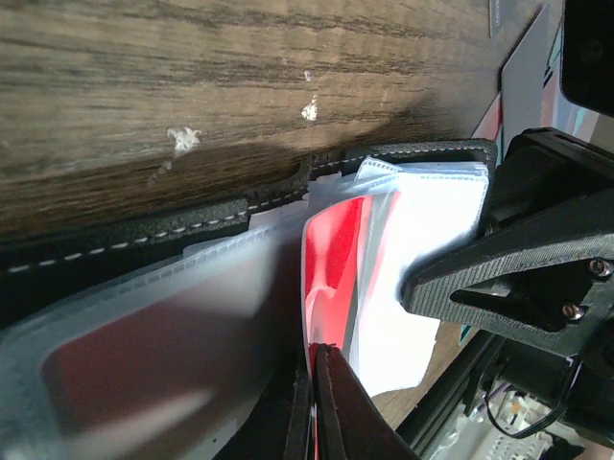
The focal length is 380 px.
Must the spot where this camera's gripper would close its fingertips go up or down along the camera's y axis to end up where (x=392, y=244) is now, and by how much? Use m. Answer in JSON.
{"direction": "up", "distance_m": 0.031}

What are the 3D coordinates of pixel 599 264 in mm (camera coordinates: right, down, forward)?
(97, 11, 124)

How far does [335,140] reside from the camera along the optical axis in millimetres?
98

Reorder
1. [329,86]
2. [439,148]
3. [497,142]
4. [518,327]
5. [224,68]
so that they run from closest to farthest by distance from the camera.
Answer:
[224,68]
[329,86]
[439,148]
[518,327]
[497,142]

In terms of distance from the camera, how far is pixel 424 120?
131mm

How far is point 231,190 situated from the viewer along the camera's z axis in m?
0.078

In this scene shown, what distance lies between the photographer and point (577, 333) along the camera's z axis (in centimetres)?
13.9

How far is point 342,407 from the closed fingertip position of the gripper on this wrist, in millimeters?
34

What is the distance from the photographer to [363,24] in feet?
0.300

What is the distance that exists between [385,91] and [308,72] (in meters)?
0.034

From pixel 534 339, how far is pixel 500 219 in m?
0.048

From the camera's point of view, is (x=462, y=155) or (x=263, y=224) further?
(x=462, y=155)

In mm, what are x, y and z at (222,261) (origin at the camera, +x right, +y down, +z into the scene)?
(-15, 5, 65)

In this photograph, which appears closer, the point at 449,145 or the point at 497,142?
the point at 449,145

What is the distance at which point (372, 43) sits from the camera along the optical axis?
0.097m

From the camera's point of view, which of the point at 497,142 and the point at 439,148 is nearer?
the point at 439,148

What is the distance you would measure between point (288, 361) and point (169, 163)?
0.048 metres

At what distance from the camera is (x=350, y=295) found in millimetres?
107

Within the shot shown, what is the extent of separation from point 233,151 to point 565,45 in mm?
128

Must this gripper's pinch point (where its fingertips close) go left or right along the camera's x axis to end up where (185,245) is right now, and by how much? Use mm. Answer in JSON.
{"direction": "left", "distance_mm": 21}

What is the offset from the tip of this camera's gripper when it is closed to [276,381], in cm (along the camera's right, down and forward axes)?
(-0.7, -0.6, -2.3)

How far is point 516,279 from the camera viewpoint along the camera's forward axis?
0.153m

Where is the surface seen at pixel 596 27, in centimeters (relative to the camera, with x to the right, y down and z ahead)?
(9.1, -6.6, 11.9)

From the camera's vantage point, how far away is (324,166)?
9.4 centimetres

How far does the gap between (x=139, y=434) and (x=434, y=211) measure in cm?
9.5

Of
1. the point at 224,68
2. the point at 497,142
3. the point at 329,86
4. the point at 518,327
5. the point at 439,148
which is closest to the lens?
the point at 224,68

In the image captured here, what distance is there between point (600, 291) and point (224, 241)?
0.131 meters
